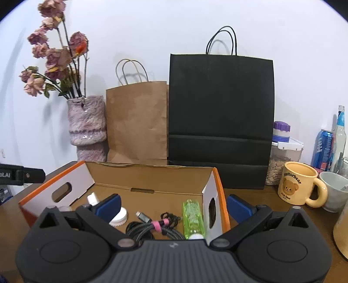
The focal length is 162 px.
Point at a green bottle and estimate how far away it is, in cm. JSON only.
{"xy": [193, 218], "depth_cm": 24.0}
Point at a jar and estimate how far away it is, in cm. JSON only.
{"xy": [283, 156], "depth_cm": 34.6}
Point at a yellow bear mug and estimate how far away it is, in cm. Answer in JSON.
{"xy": [299, 186], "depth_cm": 27.4}
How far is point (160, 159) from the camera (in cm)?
44.5
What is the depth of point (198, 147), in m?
0.38
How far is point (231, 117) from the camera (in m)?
0.34
